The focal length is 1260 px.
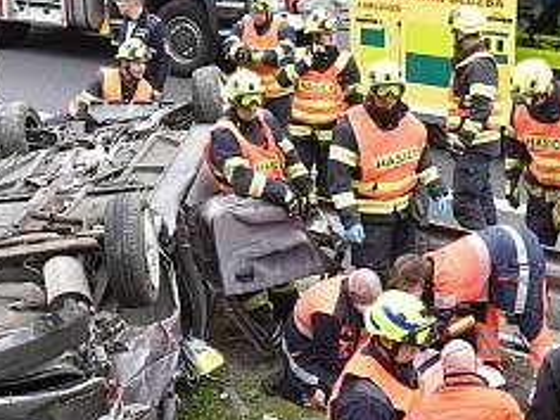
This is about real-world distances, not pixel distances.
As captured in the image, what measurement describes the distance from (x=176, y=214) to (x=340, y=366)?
1179 millimetres

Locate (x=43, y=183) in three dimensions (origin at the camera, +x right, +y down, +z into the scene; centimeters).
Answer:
(-132, -15, 707)

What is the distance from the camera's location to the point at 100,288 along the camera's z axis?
5.87 meters

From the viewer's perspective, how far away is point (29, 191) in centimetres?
704

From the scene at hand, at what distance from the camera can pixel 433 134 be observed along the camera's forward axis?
11137 mm

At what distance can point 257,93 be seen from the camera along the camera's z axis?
691cm

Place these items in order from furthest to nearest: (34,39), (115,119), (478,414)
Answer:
(34,39) → (115,119) → (478,414)

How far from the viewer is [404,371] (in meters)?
4.54

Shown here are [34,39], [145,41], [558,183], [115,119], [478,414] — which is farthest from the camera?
[34,39]

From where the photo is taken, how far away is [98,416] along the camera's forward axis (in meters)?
5.29

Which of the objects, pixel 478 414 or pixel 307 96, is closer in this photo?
pixel 478 414

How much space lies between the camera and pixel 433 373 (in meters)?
5.16

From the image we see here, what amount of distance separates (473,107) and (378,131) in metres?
1.39

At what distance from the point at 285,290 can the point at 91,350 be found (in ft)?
5.72

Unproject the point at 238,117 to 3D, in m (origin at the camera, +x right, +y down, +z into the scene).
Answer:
(-0.23, -0.52, 7.02)

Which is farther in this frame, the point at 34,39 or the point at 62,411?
the point at 34,39

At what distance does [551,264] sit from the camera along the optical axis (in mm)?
6403

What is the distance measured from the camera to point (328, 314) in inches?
236

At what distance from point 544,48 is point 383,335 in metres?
7.03

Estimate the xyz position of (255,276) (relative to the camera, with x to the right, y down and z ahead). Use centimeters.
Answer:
(-13, 34, 649)

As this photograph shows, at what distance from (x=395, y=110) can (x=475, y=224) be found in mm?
1570

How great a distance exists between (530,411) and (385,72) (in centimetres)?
264

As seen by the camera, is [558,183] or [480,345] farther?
[558,183]
